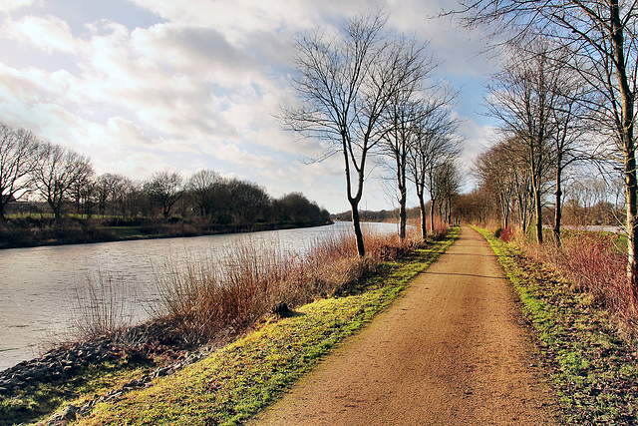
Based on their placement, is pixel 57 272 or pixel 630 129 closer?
pixel 630 129

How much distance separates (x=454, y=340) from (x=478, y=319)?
1.28 m

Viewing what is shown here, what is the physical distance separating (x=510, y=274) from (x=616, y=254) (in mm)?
3795

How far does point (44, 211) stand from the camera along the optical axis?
51.0 meters

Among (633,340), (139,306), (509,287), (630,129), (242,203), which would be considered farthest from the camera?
(242,203)

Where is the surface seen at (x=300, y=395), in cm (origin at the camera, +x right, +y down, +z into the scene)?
(-20, 195, 375)

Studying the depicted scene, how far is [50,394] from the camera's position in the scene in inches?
230

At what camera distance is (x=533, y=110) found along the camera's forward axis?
40.9 ft

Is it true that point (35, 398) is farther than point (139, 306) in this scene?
No

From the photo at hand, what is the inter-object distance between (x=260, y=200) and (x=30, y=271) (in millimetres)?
52809

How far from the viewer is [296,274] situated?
1080 centimetres

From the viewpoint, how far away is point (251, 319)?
8.09m

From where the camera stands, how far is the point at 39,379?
6.22 metres

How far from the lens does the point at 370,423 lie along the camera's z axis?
10.4 ft

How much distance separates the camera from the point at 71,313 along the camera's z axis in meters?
10.5

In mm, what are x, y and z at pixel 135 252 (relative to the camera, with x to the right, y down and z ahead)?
(-14870, 3224, 28328)

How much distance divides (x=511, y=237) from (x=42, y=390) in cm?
2261

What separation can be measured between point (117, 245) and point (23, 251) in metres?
7.55

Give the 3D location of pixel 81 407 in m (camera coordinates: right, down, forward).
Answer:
(-3.23, 2.64, 4.75)

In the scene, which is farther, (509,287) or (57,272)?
(57,272)

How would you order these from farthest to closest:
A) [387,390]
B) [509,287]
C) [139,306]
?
1. [139,306]
2. [509,287]
3. [387,390]

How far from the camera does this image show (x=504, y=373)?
407 centimetres

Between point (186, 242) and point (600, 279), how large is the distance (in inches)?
1390
